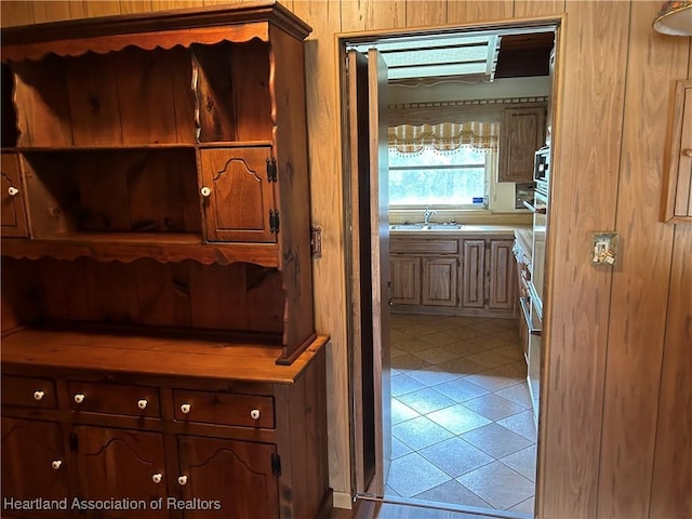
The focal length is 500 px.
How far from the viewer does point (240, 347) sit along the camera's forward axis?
2.14 metres

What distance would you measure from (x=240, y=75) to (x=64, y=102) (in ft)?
2.80

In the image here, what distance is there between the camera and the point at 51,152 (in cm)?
216

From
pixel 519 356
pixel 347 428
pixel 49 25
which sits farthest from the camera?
pixel 519 356

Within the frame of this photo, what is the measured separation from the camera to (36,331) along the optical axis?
2.40 meters

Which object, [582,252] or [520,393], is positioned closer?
[582,252]

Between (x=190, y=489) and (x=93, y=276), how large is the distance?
3.65 feet

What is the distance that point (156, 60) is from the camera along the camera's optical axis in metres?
2.13

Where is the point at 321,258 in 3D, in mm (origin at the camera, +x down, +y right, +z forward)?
(-2, -105, 2150)

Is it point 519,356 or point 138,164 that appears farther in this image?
point 519,356

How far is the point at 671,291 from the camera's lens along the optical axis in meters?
1.88

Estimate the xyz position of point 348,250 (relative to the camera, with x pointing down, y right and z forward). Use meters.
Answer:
(-0.04, 0.01, 2.16)

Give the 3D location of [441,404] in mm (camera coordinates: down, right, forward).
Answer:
(967, 636, 3320)

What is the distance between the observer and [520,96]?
499cm

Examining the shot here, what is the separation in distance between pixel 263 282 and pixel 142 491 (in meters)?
0.98

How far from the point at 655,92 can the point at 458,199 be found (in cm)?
377

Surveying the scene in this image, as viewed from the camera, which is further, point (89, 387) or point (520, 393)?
point (520, 393)

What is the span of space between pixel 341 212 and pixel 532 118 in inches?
141

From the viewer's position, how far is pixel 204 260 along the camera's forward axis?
1.94 m

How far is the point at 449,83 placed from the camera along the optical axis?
517cm

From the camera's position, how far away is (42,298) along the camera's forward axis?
98.1 inches

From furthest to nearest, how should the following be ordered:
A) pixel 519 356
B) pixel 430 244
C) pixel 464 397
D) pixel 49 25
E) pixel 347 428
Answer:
pixel 430 244 → pixel 519 356 → pixel 464 397 → pixel 347 428 → pixel 49 25

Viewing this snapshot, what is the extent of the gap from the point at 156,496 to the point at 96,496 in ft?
0.91
